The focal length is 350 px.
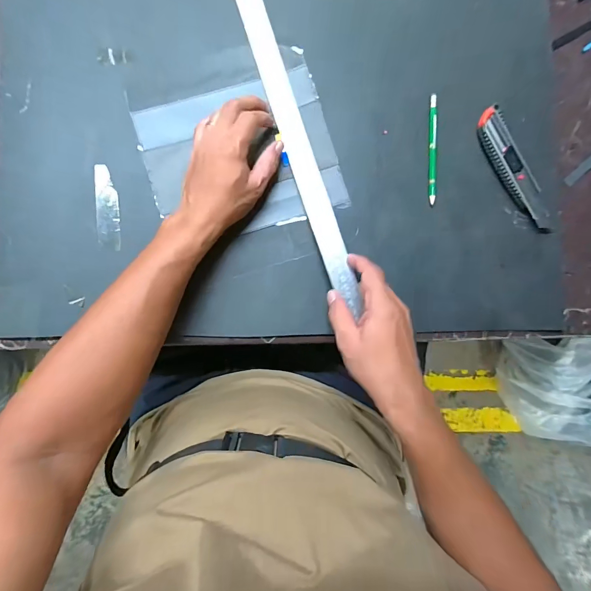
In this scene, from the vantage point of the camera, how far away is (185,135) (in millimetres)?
414

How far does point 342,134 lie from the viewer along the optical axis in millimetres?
428

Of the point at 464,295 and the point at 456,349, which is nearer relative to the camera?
the point at 464,295

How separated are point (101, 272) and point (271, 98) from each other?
0.951 ft

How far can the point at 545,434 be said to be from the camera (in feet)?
3.513

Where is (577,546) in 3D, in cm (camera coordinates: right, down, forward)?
(102.1, 91.0, 125.7)

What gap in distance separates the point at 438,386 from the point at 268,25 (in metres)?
1.129

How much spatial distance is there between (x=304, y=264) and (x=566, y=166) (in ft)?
1.207

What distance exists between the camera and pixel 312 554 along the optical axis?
0.259 m

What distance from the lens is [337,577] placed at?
248 millimetres

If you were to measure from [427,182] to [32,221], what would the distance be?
0.466 metres

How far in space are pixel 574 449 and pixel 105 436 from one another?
1587mm

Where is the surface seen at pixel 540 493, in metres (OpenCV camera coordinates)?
(0.884, 0.713, 1.251)

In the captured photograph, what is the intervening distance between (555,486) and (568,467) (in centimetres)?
9.0

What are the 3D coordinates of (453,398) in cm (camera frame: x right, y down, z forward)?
(55.1, 35.9, 121.4)

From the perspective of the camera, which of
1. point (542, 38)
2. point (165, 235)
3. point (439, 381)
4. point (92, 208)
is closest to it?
point (165, 235)

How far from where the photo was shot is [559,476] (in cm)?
126.3

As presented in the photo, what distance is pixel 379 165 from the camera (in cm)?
43.4

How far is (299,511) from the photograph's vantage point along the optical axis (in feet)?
0.926

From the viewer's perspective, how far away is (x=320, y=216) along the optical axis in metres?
0.405

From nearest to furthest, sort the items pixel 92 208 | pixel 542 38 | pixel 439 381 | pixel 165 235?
pixel 165 235
pixel 92 208
pixel 542 38
pixel 439 381

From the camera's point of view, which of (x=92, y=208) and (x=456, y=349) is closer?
(x=92, y=208)

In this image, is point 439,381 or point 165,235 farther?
point 439,381
